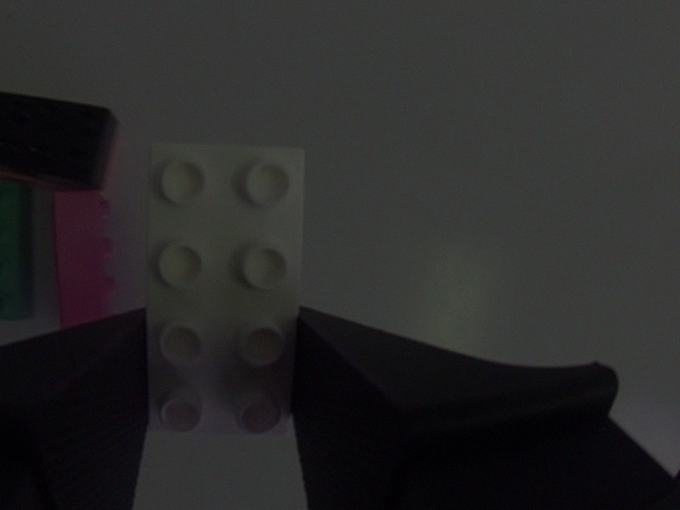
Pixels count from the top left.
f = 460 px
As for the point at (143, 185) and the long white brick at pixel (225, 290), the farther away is the point at (143, 185).
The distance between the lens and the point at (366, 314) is 21.5 centimetres.
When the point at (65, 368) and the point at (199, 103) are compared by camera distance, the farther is the point at (199, 103).
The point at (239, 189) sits 9.2 centimetres from the camera.
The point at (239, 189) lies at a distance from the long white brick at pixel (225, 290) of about 2.1 centimetres.
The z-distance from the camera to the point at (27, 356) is 5.7 centimetres.
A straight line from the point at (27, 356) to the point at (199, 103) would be 17.0 centimetres long.
